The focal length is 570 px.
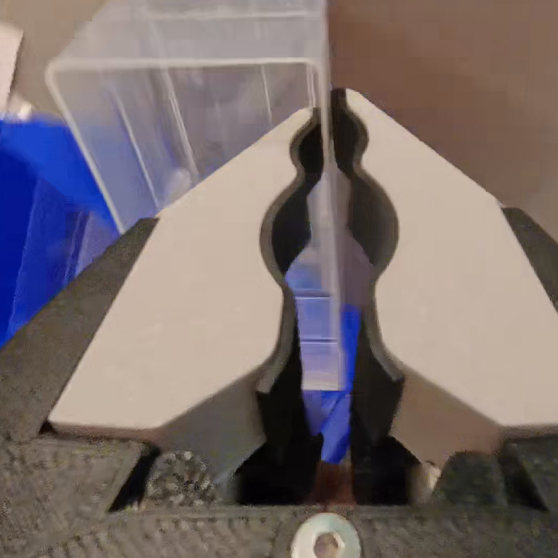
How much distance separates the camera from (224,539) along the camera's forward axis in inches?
2.27

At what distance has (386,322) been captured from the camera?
0.257 feet

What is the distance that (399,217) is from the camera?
9.3 centimetres

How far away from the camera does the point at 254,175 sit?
104 mm

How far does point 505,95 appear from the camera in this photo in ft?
0.940

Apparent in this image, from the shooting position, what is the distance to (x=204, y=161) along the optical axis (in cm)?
16.9

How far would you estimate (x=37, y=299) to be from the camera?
0.490 metres

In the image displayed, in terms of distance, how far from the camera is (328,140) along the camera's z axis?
0.138 m

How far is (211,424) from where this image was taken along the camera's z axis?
74mm
